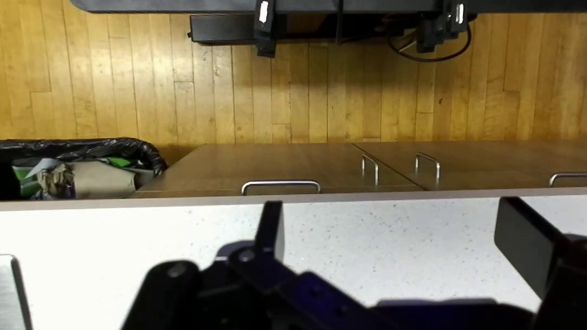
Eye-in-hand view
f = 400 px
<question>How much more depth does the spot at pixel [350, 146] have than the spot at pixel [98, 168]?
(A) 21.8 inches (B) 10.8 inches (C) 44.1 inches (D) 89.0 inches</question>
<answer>B</answer>
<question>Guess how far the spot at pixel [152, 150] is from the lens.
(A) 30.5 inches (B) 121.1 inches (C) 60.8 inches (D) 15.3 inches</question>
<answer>A</answer>
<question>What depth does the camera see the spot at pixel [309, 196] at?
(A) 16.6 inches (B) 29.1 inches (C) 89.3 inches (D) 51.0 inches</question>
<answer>A</answer>
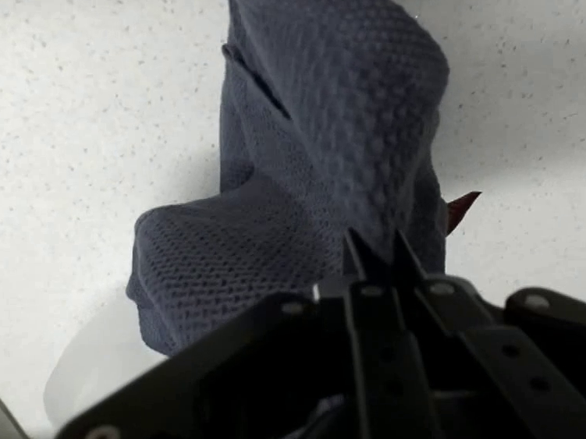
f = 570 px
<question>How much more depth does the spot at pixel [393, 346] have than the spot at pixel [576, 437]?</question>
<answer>0.8 inches</answer>
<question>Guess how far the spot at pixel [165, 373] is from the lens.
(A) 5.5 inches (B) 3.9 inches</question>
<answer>B</answer>
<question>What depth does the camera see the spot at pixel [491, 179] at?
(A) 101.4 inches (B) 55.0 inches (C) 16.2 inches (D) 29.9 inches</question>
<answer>C</answer>
